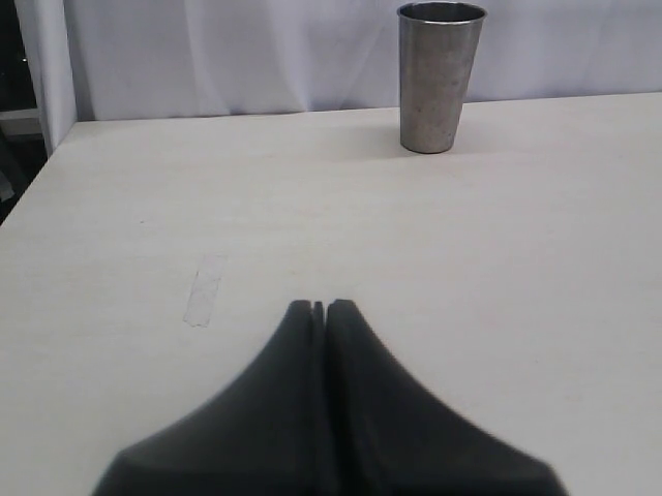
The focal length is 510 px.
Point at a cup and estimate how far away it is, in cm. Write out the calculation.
Pixel: (438, 74)
Endpoints: (398, 78), (470, 78)
Size in the image = 470 − 398 = 72 px
Actual size ≈ 7.2 cm
Distance = focal length × actual size / size in the image = 510 × 7.2 / 72 = 51.0 cm
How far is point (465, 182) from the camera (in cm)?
50.9
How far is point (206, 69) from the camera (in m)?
0.620
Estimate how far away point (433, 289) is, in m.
0.378
